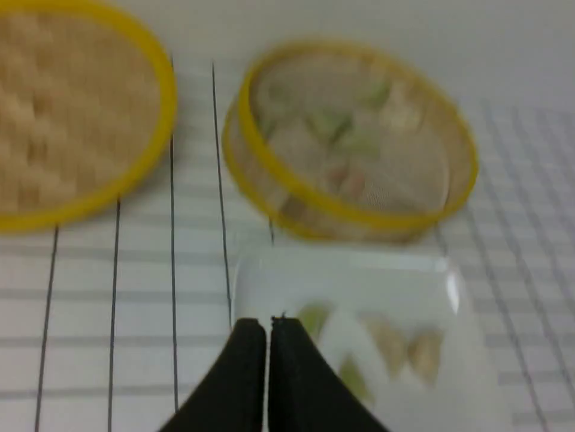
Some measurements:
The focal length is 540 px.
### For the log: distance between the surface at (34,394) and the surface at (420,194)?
~41.7 centimeters

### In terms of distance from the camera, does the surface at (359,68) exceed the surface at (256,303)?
Yes.

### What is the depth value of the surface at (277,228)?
Looks like 53.5 centimeters.

